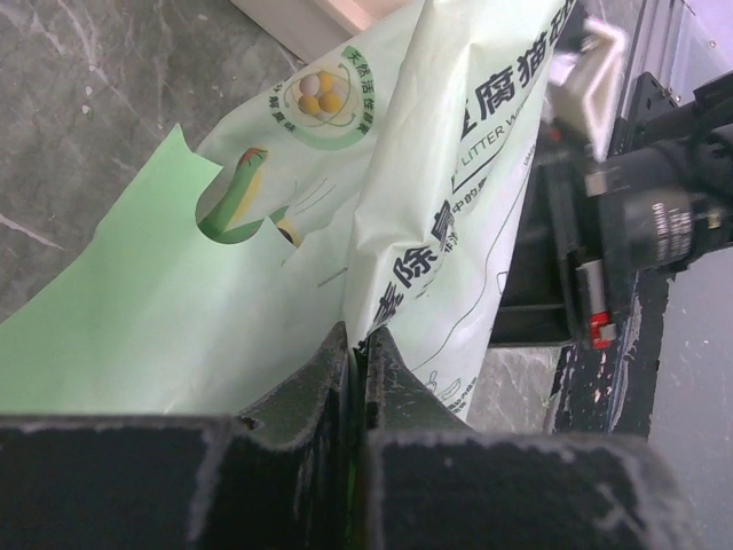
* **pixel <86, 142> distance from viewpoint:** 25.7 cm.
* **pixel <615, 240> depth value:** 20.7 cm.
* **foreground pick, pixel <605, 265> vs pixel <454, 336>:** Pixel <454, 336>.
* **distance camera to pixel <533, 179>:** 20.7 cm.
